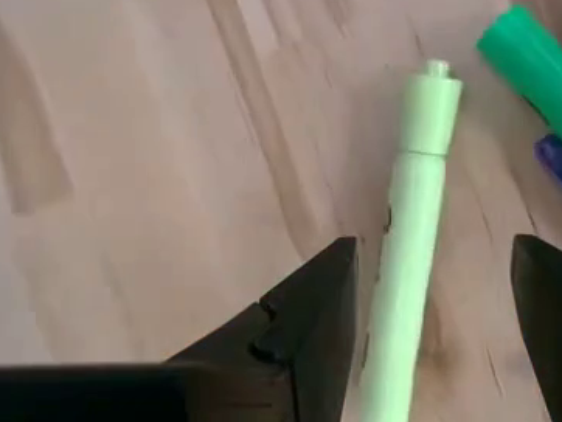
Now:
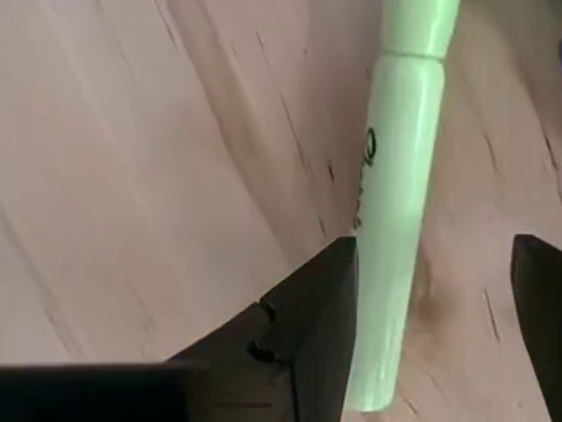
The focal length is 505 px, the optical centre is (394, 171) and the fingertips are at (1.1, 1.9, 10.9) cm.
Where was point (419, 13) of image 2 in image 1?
[426, 122]
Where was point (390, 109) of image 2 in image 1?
[404, 192]
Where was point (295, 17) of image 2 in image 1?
[341, 127]
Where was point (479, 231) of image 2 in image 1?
[480, 292]
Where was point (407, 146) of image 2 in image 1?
[416, 218]
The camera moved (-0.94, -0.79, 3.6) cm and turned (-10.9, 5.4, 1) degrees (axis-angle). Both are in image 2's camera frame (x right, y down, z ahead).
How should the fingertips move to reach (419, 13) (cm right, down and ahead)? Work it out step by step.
Same point in image 1: (426, 122)
Lens distortion: small
Without the rotation = (426, 122) rotated by (10.9, -5.4, -1) degrees = (377, 22)
Parallax in x = 377 - 419 = -42 px
Pixels from centre = 377 - 394 = -17 px
Depth = (focal length * move right - pixels from centre * move ahead) / parallax = (505 * (-0.94) - (-17) * 3.6) / (-42) = (-474.7 - (-61.2)) / (-42) = -413.5 / (-42) = 9.8 cm
Right of the camera = (x - centre x) * depth / focal length = (419 - 394) * 9.8 / 505 = 0.5 cm
Down from the camera = (y - centre y) * depth / focal length = (13 - 171) * 9.8 / 505 = -3.1 cm
Offset = (right, down, depth) - fingertips = (0.5, -3.1, 9.8) - (1.1, 1.9, 10.9) = (-0.6, -5.0, -1.1) cm
Would the fingertips close on that exact spot? no
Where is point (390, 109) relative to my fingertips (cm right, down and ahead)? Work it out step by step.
Same point in image 1: (404, 192)
Lens distortion: small
Without the rotation = (404, 192) rotated by (10.9, -5.4, -1) degrees = (356, 95)
Parallax in x = 356 - 390 = -34 px
Pixels from centre = 356 - 394 = -38 px
Depth = (focal length * move right - pixels from centre * move ahead) / parallax = (505 * (-0.94) - (-38) * 3.6) / (-34) = (-474.7 - (-136.8)) / (-34) = -337.9 / (-34) = 9.9 cm
Right of the camera = (x - centre x) * depth / focal length = (390 - 394) * 9.9 / 505 = -0.1 cm
Down from the camera = (y - centre y) * depth / focal length = (109 - 171) * 9.9 / 505 = -1.2 cm
Offset = (right, down, depth) - fingertips = (-0.1, -1.2, 9.9) - (1.1, 1.9, 10.9) = (-1.2, -3.1, -1.0) cm
Would the fingertips close on that exact spot? no
